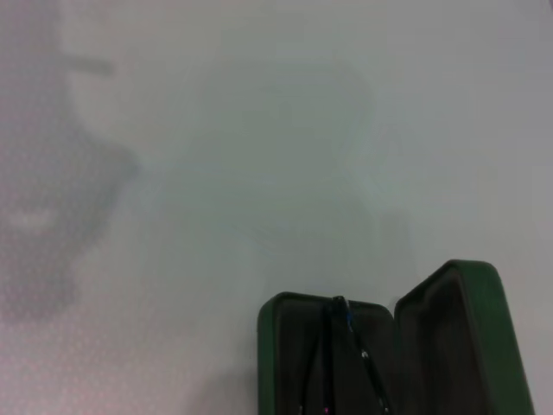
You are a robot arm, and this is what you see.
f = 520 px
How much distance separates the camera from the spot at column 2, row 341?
About 0.182m
